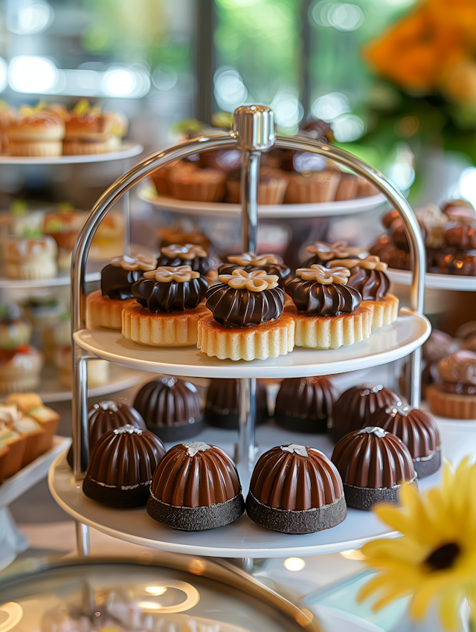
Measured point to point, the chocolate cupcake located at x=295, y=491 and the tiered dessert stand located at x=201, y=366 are 9 centimeters apart.
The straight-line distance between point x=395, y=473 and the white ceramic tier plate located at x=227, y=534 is 10 centimeters.
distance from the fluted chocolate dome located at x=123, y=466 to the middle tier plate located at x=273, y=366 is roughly 12 centimeters
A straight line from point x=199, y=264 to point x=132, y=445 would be 12 centimeters long.
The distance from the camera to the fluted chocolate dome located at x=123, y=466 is 62 centimeters.
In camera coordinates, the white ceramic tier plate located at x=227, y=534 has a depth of 59 centimeters.
